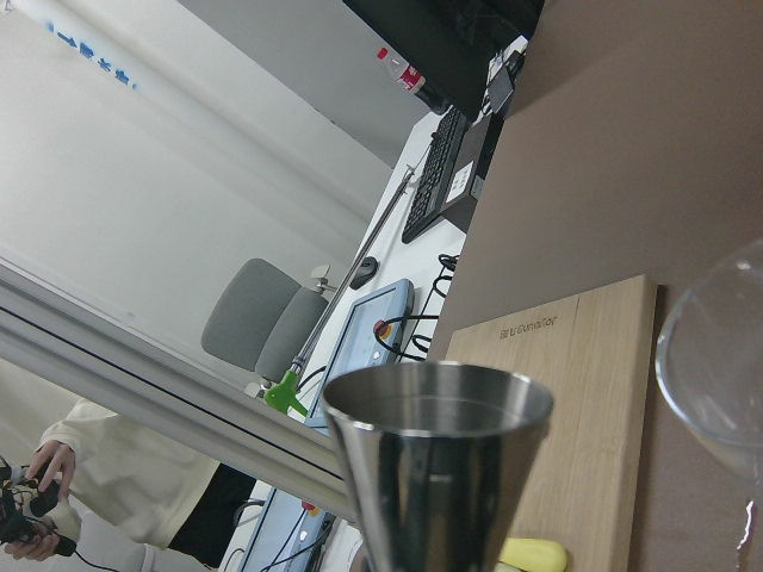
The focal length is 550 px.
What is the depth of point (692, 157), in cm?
48.9
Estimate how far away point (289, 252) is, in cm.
287.4
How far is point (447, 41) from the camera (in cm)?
95.8
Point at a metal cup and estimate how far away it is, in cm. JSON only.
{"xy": [420, 459], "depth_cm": 17.4}
